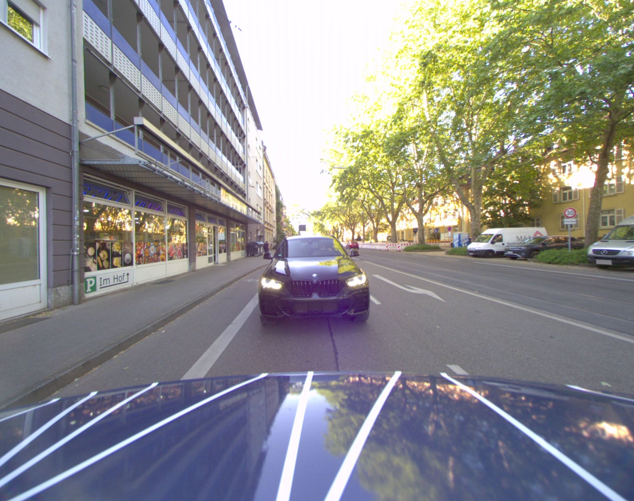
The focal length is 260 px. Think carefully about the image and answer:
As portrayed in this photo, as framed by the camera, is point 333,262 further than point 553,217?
No

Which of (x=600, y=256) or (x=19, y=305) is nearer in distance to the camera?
(x=19, y=305)

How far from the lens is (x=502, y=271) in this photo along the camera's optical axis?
12.7 meters

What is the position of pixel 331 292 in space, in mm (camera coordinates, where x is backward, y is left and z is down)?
(-4268, -220, 675)

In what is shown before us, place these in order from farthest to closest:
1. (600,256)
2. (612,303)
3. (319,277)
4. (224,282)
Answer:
(600,256) → (224,282) → (612,303) → (319,277)

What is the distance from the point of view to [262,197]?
3508 centimetres

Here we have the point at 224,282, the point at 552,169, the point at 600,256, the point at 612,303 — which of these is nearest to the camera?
the point at 612,303

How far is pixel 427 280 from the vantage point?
1037 centimetres

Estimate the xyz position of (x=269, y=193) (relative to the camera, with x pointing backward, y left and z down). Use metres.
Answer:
(-43.80, 8.24, -9.80)

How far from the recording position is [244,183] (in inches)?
944

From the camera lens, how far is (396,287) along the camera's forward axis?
29.5 feet

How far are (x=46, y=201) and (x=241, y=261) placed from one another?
49.0 ft

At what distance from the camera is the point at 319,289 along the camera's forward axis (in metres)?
4.21

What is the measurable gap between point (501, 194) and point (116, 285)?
3542cm

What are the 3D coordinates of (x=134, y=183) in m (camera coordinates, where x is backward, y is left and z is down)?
(-6.92, 5.02, -1.85)

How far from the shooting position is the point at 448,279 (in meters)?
10.3

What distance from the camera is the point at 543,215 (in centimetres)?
3023

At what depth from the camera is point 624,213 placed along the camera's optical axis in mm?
22929

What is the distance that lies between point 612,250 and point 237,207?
18.4 metres

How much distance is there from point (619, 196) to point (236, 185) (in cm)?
3306

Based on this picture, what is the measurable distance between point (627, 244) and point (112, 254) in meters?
19.6

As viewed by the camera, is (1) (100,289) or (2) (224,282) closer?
(1) (100,289)

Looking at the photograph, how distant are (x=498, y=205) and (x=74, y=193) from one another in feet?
123
